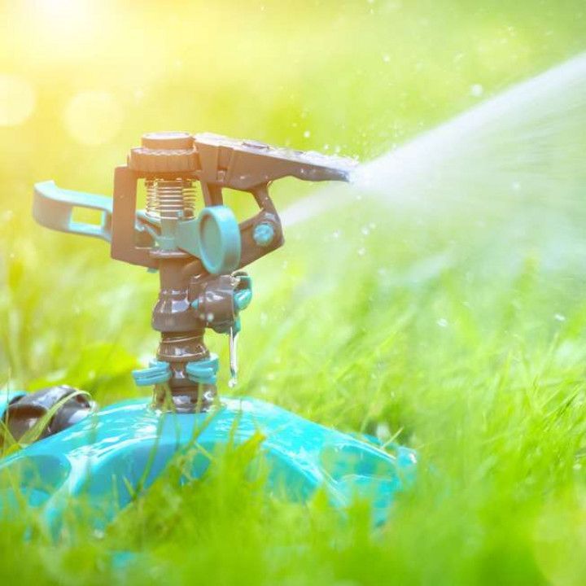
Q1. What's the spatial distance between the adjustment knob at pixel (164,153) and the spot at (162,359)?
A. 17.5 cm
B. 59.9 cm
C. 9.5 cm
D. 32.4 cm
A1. C. 9.5 cm

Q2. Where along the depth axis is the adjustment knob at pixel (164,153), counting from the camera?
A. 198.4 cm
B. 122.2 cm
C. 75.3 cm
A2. C. 75.3 cm

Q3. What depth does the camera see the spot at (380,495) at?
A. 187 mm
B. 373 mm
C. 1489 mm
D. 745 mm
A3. D. 745 mm

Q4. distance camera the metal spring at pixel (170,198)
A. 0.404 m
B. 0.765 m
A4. B. 0.765 m

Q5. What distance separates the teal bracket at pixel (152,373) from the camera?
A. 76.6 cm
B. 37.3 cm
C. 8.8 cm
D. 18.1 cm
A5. A. 76.6 cm

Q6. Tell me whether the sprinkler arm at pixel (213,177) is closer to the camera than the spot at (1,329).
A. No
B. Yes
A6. B. Yes

